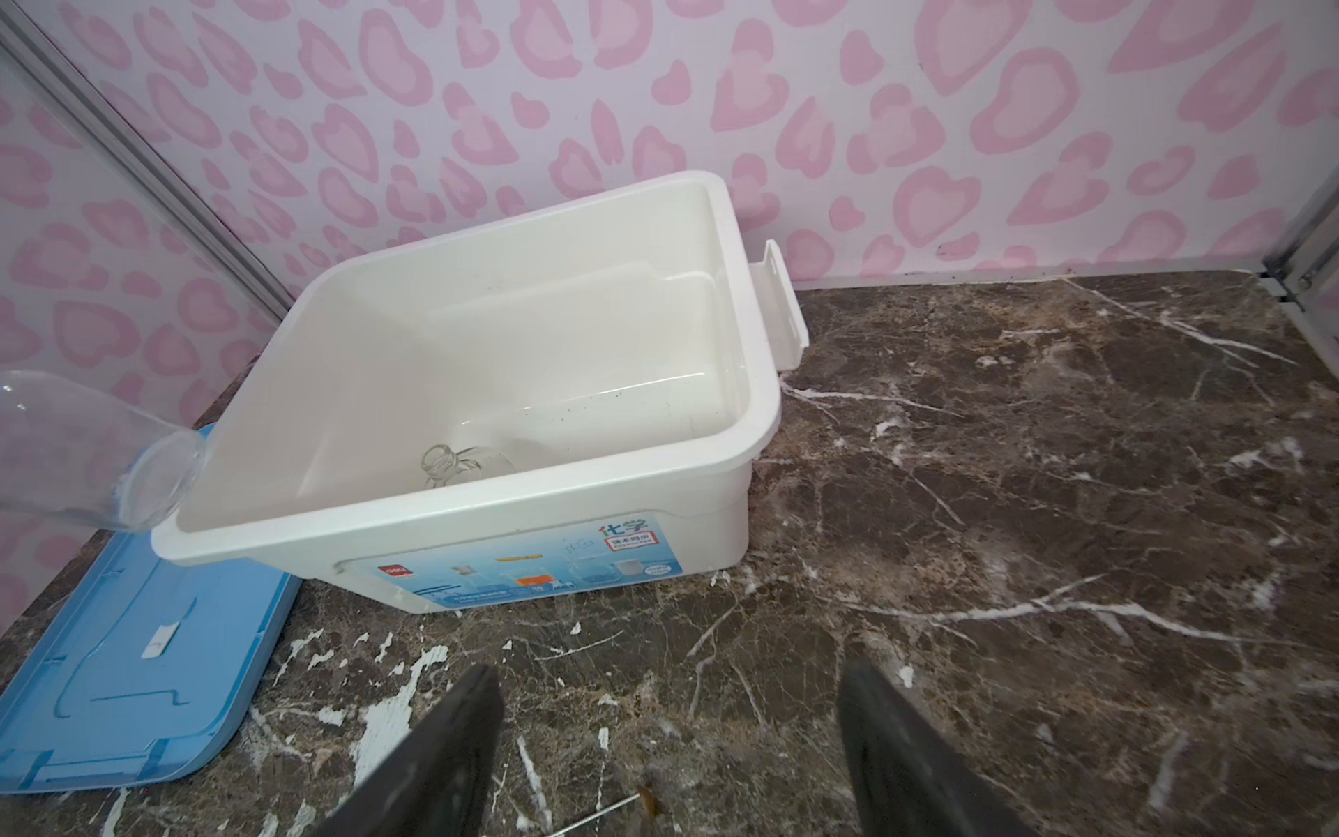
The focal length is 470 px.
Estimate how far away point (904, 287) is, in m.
0.466
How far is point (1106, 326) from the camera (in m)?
0.389
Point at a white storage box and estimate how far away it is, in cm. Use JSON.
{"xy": [574, 335], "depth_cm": 41.6}
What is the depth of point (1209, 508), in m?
0.296
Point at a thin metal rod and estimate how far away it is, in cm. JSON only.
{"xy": [621, 803], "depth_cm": 27.2}
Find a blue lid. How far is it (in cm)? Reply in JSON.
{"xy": [127, 695], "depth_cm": 38.1}
